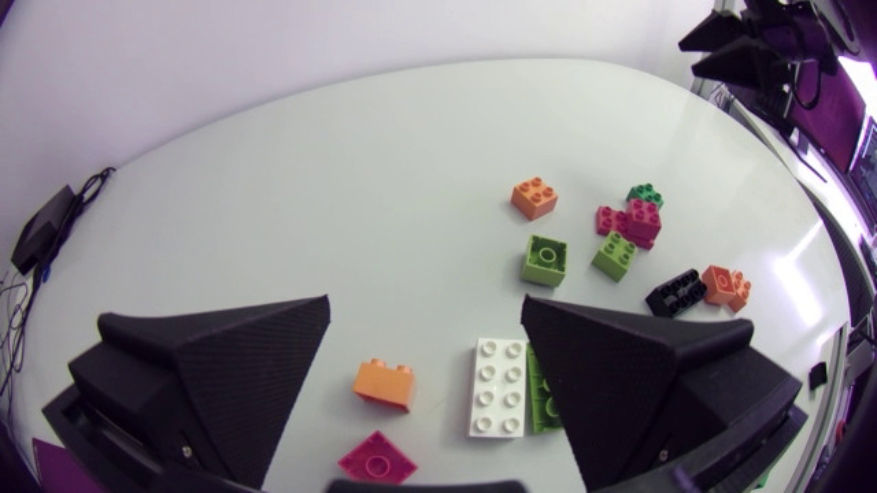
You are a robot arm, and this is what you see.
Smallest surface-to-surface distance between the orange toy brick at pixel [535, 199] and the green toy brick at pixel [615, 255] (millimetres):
59 millimeters
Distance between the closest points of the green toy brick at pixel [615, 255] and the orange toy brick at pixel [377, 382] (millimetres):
172 millimeters
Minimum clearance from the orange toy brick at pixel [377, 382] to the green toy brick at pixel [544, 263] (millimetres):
109 millimeters
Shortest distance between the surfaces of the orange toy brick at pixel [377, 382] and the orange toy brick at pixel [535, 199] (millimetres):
171 millimeters
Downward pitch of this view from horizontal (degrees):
52°
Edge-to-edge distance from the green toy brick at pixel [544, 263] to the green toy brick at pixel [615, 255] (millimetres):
31 millimeters
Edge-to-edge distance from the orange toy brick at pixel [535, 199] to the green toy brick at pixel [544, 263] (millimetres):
36 millimeters
